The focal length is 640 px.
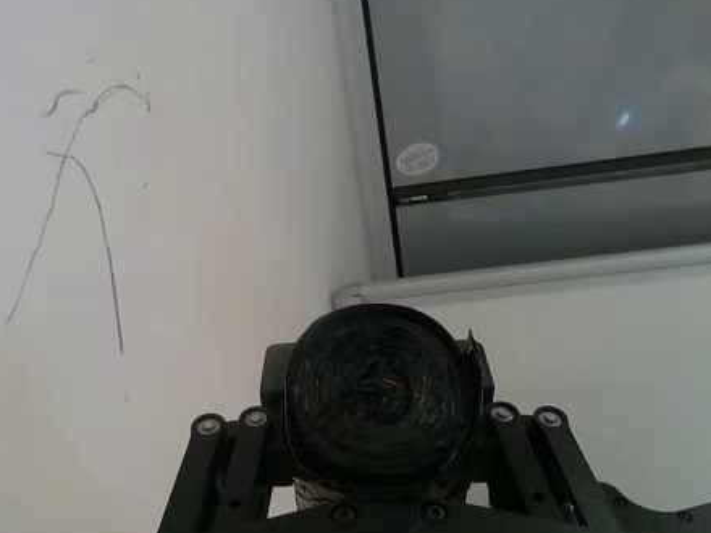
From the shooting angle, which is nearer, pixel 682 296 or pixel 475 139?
pixel 682 296

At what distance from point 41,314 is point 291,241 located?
0.416m

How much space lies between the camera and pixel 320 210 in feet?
2.747

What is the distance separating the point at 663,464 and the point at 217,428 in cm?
87.2

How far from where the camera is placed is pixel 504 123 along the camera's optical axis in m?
1.148

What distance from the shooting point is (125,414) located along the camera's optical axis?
356mm

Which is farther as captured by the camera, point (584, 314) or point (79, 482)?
point (584, 314)

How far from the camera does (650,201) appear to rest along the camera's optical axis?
3.843ft

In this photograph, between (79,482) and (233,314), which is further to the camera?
(233,314)

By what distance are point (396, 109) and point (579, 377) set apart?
0.572m

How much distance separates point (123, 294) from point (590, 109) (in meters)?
0.998

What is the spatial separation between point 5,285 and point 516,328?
2.327 feet

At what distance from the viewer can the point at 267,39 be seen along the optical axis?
24.41 inches

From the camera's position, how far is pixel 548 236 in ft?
3.928

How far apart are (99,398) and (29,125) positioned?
14.1 cm

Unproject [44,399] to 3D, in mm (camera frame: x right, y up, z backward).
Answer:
(-143, -61, -287)

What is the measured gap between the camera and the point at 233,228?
0.515 meters

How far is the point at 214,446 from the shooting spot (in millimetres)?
144

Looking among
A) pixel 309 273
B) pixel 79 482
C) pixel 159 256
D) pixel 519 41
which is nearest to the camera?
pixel 79 482

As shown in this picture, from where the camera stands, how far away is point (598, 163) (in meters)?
1.169

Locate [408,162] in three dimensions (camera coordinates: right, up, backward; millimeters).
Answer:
(96, 189, -1171)

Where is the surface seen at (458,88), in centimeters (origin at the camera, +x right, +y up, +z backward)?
(18.1, 31.4, -113.9)

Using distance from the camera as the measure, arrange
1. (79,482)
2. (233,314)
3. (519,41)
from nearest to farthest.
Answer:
(79,482) < (233,314) < (519,41)
